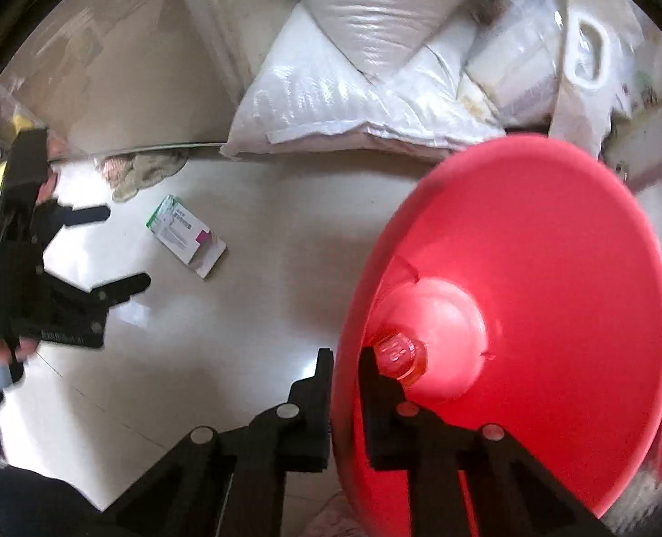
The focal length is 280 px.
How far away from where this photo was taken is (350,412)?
0.262 ft

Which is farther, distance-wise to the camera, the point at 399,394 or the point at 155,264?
the point at 155,264

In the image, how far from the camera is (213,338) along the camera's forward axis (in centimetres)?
34.4

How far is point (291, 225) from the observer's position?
36.1cm

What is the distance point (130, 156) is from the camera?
0.35 m

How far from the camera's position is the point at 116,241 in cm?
38.9

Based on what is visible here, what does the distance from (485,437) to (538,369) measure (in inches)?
5.54

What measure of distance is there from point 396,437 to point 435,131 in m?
0.23

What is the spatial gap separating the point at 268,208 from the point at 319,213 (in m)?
0.07

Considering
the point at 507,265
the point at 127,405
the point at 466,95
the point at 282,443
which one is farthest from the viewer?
the point at 127,405

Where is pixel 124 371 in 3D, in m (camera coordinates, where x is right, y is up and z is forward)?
(-0.352, -0.166, 0.345)

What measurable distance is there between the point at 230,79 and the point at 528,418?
35.6cm

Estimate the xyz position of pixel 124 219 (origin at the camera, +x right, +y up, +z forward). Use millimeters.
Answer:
(-377, 94, 393)

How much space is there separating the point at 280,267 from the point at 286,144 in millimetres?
171

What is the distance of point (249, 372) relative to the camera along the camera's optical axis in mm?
331

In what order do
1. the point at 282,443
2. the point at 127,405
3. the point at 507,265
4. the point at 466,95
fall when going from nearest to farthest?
the point at 282,443, the point at 507,265, the point at 466,95, the point at 127,405

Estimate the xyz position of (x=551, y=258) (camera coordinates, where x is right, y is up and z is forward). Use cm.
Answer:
(13.5, 0.9, 12.9)

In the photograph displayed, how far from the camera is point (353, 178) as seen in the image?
1.186 feet

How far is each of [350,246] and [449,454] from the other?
1.003ft

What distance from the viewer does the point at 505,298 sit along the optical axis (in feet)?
0.54

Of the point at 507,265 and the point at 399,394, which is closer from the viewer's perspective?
the point at 399,394

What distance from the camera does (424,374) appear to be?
180mm

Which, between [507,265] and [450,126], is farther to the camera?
[450,126]
